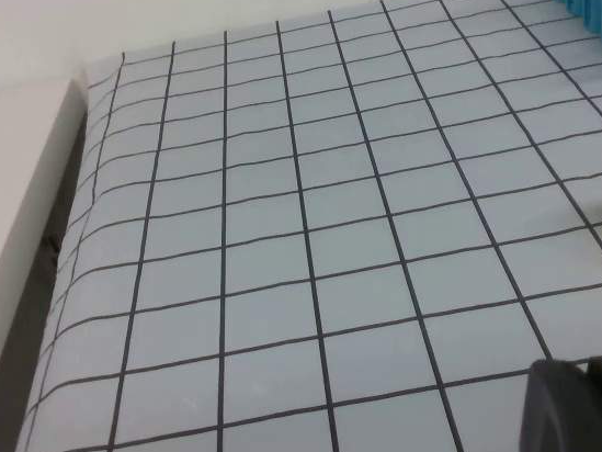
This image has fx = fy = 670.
Input: is point (421, 91) closer than 200 mm to the camera
Format: JSON
Output: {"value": false}
Input: whats closer to the camera point (162, 332) or point (34, 46)
Format: JSON
Output: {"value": "point (162, 332)"}
Input: What's farther from the viewpoint: point (588, 391) or point (42, 330)? Format: JSON
Output: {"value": "point (42, 330)"}
Input: Estimate how far from the lens point (561, 219) is. In millimetres, please. Format: JSON
Output: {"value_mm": 350}
Input: Any idea how far point (34, 46) is from point (421, 91) in millimetres? Format: JSON
Output: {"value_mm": 357}
Input: Any idea how far point (42, 330) is from point (561, 219) in millimetres? Format: JSON
Output: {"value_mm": 329}
